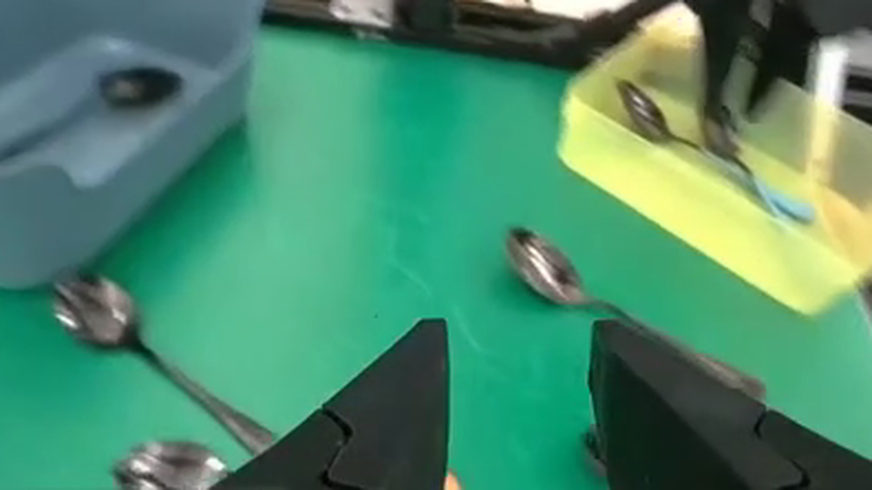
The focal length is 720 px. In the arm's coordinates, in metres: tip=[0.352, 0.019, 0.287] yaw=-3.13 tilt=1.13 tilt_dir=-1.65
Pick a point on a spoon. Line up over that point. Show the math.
Spoon: at (539, 261)
Spot straight below the gripper: below the image
Gap right in the image ≈ 0.094 m
Gap up in the image ≈ 0.258 m
Image right, in the arm's axes = (cos(yaw), sin(yaw)) = (cos(-3.13), sin(-3.13)) = (-1.000, -0.012)
Image up, in the arm's axes = (-sin(yaw), cos(yaw)) = (0.012, -1.000)
Move = gap right · image right + gap up · image up = 0.094 · (-1.000, -0.012) + 0.258 · (0.012, -1.000) = (-0.091, -0.259) m
Target = tip + move = (0.352, 0.019) + (-0.091, -0.259) = (0.261, -0.240) m
Length of the move = √((-0.091)² + (-0.259)²) = 0.275 m
Already lined up (within 0.02 m)? 0.275 ≥ 0.02, so no
